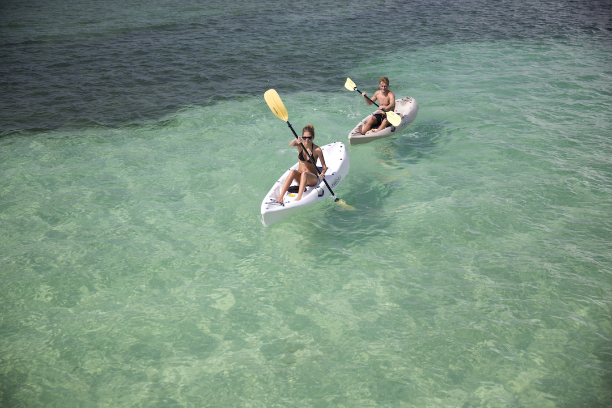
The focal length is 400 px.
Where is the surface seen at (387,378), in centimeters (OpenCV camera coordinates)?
(92, 196, 450)

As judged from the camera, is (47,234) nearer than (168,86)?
Yes

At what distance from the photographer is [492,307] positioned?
527cm

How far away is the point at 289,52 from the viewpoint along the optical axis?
16953 millimetres

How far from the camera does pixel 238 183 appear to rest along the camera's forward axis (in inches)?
327

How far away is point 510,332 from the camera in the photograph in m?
4.91

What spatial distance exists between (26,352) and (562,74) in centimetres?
1595

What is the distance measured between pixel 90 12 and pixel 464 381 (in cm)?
2630

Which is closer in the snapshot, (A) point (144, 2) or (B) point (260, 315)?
(B) point (260, 315)

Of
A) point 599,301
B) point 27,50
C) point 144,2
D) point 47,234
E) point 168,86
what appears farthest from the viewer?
point 144,2

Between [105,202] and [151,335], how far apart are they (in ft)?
12.0

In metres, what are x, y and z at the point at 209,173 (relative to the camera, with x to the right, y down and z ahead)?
(-2.09, -0.67, 8.69)

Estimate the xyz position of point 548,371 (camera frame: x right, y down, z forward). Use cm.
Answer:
(272, 187, 446)

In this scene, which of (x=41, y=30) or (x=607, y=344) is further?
(x=41, y=30)

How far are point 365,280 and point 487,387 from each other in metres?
2.03

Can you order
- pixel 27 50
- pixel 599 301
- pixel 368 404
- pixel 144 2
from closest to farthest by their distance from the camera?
pixel 368 404, pixel 599 301, pixel 27 50, pixel 144 2

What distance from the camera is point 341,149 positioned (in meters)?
8.02

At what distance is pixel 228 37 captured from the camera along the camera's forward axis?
61.9 ft

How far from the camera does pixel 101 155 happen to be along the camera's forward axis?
9438 millimetres

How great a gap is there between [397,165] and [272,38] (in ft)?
42.1

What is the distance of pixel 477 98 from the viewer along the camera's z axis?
12094 mm

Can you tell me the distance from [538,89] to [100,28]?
19576 millimetres

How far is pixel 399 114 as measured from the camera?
9.77 metres
